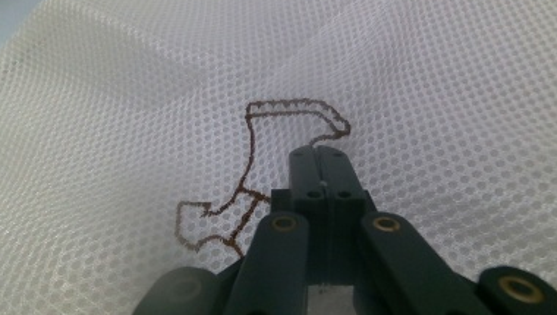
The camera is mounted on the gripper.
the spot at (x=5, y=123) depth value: 17.0 centimetres
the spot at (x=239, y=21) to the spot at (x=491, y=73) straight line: 12.8 centimetres
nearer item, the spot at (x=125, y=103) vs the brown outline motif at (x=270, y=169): the brown outline motif at (x=270, y=169)
